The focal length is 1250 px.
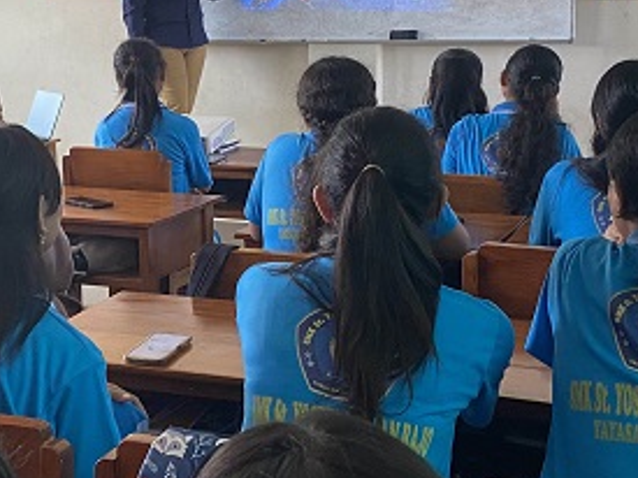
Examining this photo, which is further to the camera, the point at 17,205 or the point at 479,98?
the point at 479,98

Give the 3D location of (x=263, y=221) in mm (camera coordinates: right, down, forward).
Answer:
(-168, -52, 3735)

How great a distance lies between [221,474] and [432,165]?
126 centimetres

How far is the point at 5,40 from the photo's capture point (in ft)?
24.1

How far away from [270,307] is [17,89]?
5.82 meters

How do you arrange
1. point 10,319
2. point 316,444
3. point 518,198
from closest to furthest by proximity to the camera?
1. point 316,444
2. point 10,319
3. point 518,198

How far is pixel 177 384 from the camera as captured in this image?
2410 millimetres

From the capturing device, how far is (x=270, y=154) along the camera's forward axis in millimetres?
3655

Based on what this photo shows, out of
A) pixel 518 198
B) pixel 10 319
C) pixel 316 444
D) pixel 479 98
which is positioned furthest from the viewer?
pixel 479 98

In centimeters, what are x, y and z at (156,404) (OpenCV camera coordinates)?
(-36, 36, 272)

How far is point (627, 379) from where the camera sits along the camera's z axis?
77.4 inches

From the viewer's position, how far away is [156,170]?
4.22m

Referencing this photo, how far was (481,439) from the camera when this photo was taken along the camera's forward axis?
8.44 feet

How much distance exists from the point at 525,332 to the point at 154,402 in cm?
81

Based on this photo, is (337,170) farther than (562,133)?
No

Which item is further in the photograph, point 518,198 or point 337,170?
point 518,198

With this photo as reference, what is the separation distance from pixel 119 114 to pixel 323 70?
3.99ft

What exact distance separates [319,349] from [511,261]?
32.8 inches

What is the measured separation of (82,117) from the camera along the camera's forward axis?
286 inches

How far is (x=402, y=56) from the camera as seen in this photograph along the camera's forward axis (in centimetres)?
656

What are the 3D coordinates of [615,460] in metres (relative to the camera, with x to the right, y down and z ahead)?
(0.46, 0.34, 1.99)

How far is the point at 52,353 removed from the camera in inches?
73.6

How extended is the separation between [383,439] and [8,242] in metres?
1.20
